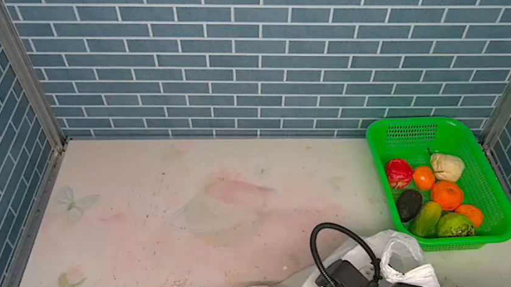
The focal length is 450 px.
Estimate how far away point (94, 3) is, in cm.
97.3
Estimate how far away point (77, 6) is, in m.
0.982
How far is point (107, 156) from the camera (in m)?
1.220
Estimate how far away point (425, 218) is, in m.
1.013
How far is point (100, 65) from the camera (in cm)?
109.9
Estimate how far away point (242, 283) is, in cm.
96.2
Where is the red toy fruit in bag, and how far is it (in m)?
(400, 173), 1.085 m
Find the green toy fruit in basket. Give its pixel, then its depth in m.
(449, 224), 0.986 m
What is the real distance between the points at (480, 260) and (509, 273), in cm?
6.1
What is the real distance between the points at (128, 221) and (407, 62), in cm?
77.1
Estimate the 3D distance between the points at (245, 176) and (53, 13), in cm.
57.6
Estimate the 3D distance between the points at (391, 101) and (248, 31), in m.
0.427
